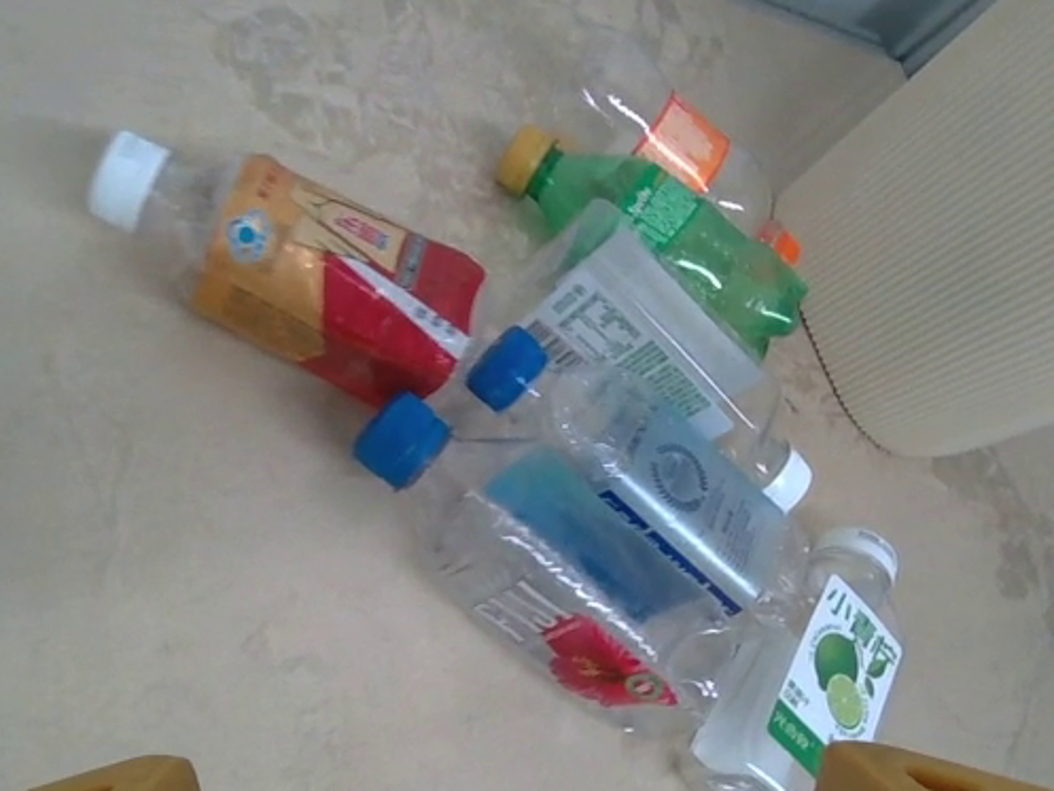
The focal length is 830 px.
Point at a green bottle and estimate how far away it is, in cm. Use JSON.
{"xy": [736, 276], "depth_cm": 38.9}
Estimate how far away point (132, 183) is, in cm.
26.0
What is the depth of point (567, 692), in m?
0.327
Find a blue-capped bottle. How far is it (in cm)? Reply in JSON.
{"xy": [524, 546], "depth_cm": 28.0}
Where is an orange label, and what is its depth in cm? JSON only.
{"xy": [683, 143], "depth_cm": 40.7}
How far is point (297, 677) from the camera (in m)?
0.273
